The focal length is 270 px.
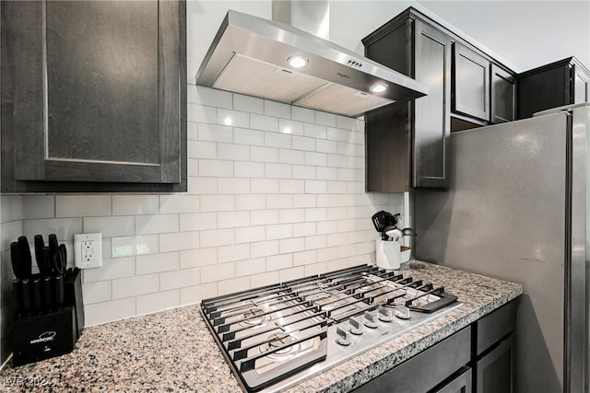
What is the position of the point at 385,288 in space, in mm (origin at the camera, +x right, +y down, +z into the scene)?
(458, 465, 1362)

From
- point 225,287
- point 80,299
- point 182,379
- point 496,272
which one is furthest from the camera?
point 496,272

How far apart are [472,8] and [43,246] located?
297cm

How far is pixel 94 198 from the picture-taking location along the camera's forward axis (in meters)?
1.04

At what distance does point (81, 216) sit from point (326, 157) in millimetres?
1222

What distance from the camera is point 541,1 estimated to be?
1990mm

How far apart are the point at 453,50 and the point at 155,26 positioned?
5.77 feet

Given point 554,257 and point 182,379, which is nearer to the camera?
point 182,379

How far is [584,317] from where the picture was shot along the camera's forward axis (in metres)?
1.32

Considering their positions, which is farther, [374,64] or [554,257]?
[554,257]

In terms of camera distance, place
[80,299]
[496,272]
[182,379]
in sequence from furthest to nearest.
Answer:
[496,272], [80,299], [182,379]

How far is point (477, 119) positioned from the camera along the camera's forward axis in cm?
192

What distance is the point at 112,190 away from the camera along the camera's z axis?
791mm

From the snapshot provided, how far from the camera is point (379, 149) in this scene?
1.73m

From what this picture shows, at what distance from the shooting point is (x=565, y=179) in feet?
4.34

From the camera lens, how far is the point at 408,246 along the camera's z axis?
201cm

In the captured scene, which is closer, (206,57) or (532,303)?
(206,57)

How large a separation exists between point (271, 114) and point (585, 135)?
1.51 meters

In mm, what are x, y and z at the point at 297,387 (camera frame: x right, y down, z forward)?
(6, 496, 702)

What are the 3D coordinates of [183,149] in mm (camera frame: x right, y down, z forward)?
(-362, -153, 881)

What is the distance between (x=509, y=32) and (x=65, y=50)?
10.6 ft

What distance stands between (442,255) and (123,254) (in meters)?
1.85

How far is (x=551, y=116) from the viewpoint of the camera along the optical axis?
1364 mm
